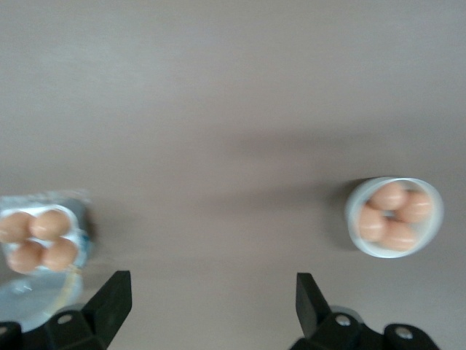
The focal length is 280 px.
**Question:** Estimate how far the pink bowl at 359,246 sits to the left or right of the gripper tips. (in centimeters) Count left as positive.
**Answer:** No pink bowl in this image.

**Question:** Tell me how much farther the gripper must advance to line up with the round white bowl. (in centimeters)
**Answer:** 23.3

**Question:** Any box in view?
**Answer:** Yes.

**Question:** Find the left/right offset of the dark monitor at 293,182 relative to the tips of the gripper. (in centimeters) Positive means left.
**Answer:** Not in this picture.

